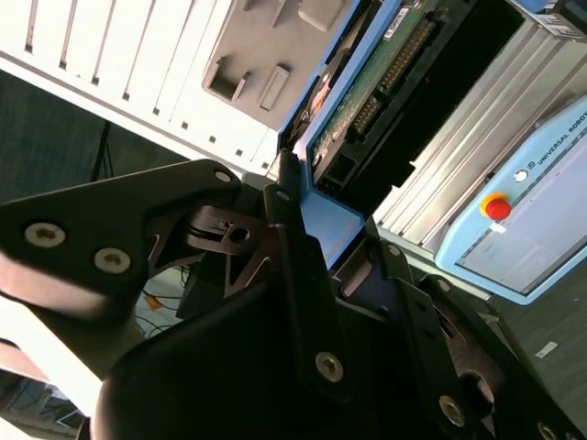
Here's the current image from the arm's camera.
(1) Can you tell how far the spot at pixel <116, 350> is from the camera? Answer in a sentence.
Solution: Along the camera's viewing axis, the spot at pixel <116, 350> is 6.7 centimetres out.
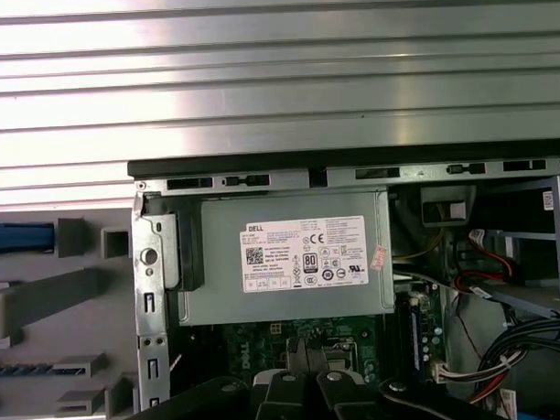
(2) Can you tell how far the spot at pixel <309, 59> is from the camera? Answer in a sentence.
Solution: Along the camera's viewing axis, the spot at pixel <309, 59> is 38.7 centimetres out.
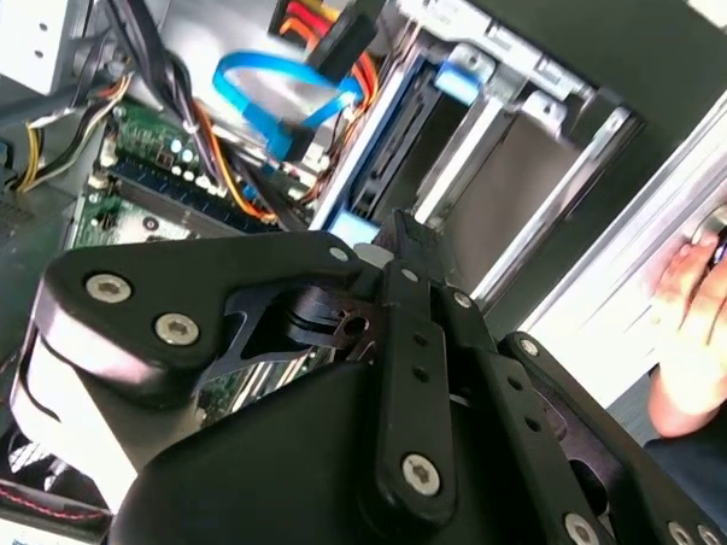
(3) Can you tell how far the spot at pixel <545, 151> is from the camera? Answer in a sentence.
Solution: Along the camera's viewing axis, the spot at pixel <545, 151> is 25.3 centimetres out.
